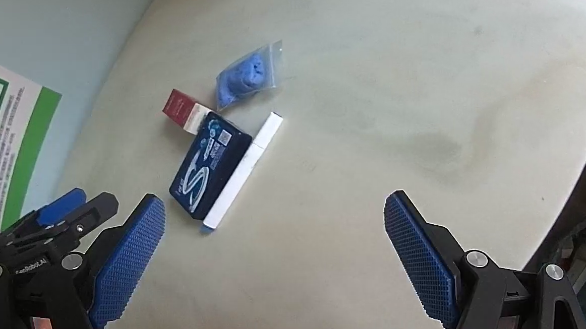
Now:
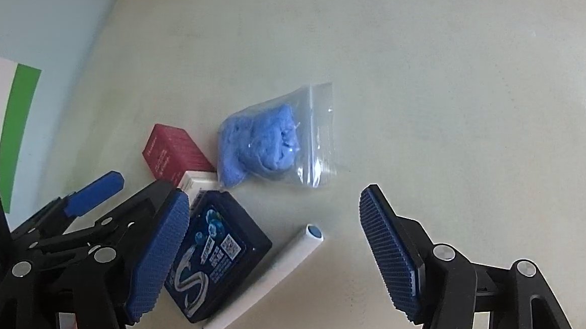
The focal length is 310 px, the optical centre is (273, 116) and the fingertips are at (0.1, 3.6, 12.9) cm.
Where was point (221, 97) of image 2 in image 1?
[216, 68]
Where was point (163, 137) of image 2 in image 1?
[179, 93]
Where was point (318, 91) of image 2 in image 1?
[275, 45]
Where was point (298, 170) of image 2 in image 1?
[264, 86]
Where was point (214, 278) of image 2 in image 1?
[213, 167]
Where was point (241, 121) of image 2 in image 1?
[230, 69]
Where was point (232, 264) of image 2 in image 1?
[226, 148]
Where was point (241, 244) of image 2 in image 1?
[231, 132]
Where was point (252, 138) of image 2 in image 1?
[237, 71]
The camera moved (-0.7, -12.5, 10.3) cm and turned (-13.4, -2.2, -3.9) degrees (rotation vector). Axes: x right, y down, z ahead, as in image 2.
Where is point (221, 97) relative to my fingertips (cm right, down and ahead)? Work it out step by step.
In image 1: (216, 68)
Lens distortion: small
Corrected for the turn = (216, 68) rotated by (13.4, 2.2, 3.9) degrees = (231, -14)
Parallax in y = -14 - 97 = -111 px
Pixels from centre = -14 - 116 = -130 px
Depth = (focal length × move down - pixels from centre × move ahead) / parallax = (310 × (-12.5) - (-130) × 10.3) / (-111) = (-3875 - (-1339)) / (-111) = -2536 / (-111) = 22.8 cm
Right of the camera = (x - centre x) × depth / focal length = (221 - 273) × 22.8 / 310 = -3.8 cm
Down from the camera = (y - centre y) × depth / focal length = (97 - 116) × 22.8 / 310 = -1.4 cm
From the fingertips = (right, down, depth) - fingertips = (-3.8, -1.4, 22.8) - (0.1, 3.6, 12.9) = (-3.9, -5.0, 9.9) cm
Between the fingers? no
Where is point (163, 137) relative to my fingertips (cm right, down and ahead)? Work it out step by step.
In image 1: (179, 93)
Lens distortion: small
Corrected for the turn = (179, 93) rotated by (13.4, 2.2, 3.9) degrees = (192, 12)
Parallax in y = 12 - 137 = -125 px
Pixels from centre = 12 - 116 = -104 px
Depth = (focal length × move down - pixels from centre × move ahead) / parallax = (310 × (-12.5) - (-104) × 10.3) / (-125) = (-3875 - (-1071.2)) / (-125) = -2803.8 / (-125) = 22.4 cm
Right of the camera ≈ -8.4 cm
Down from the camera ≈ 1.7 cm
From the fingertips = (right, down, depth) - fingertips = (-8.4, 1.7, 22.4) - (0.1, 3.6, 12.9) = (-8.5, -1.9, 9.5) cm
Between the fingers? no
